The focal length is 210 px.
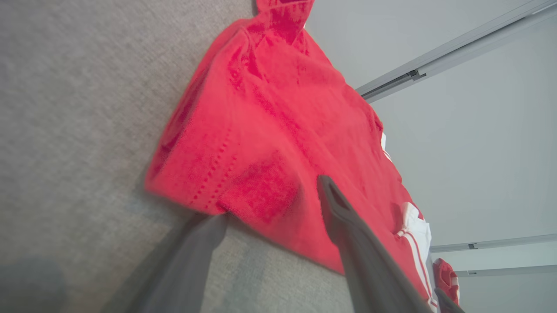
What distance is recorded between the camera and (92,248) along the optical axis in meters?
0.058

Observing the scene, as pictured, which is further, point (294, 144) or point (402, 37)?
point (402, 37)

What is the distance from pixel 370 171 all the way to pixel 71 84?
0.252 meters

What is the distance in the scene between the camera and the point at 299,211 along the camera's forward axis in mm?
113

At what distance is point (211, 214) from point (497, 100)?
0.830 meters

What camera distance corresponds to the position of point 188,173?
80mm

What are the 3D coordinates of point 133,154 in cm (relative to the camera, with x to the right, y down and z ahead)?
(-4.9, 0.1, 7.3)

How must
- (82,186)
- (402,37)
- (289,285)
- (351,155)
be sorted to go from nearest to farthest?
(82,186) < (289,285) < (351,155) < (402,37)

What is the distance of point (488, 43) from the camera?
496 mm

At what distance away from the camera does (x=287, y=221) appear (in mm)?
111

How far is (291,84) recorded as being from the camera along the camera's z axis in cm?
15.4

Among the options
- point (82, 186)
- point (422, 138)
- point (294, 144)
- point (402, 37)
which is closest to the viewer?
point (82, 186)

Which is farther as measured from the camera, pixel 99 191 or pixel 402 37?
pixel 402 37

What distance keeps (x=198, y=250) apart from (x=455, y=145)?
0.886 meters

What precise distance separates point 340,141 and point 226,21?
5.16 inches

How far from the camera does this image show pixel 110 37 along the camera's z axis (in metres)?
0.078

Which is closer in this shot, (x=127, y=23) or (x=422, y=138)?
(x=127, y=23)

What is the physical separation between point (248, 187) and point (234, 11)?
123mm

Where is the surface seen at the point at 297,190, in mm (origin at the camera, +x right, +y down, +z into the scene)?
(11, 20, 112)

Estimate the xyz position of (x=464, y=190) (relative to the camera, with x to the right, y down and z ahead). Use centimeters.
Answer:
(74.0, 15.0, 80.8)

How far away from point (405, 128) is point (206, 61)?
0.753m

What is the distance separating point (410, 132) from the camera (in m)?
0.705

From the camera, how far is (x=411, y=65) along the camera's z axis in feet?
1.874
